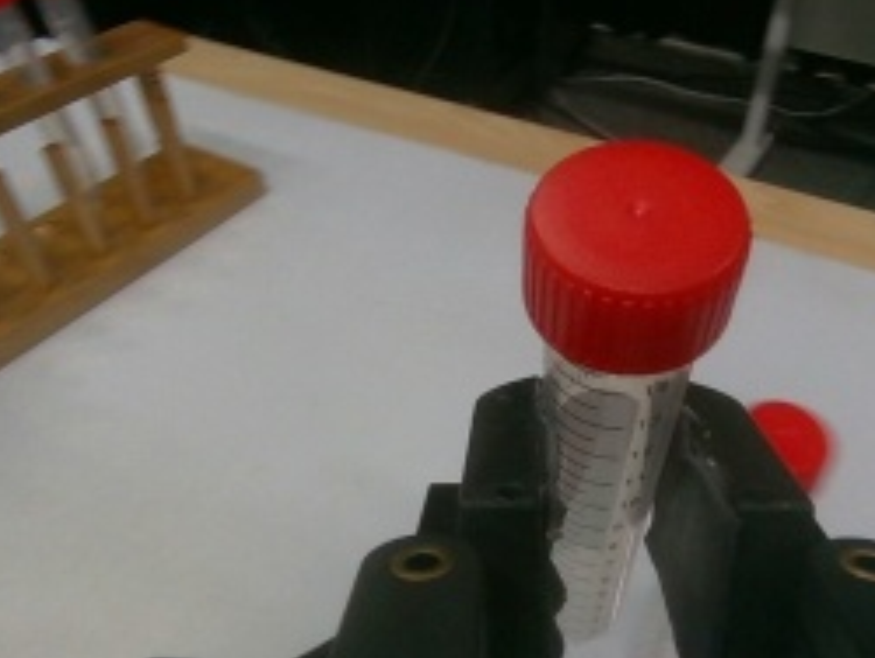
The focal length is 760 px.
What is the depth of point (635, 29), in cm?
212.9
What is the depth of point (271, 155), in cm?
47.5
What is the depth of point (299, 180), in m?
0.457
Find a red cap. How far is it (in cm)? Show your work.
Location: (638, 218)
Edges: (638, 141), (638, 372)
Span in pixels = 372 - 141 = 231 px
Physical span ~ 1.8 cm
Depth = focal length * physical span / span in pixels = 760 * 1.8 / 231 = 5.9 cm
